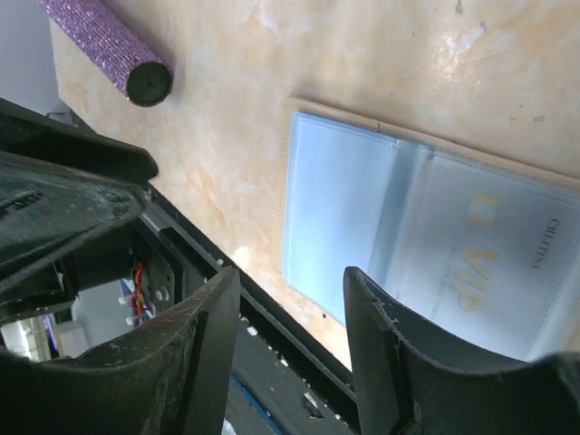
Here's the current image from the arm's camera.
Operator: how far left or right do the fingers have to go to be in line with the card holder at (449,215)
Use centimetres. Round it. Use signs: + is right.
Robot: +6
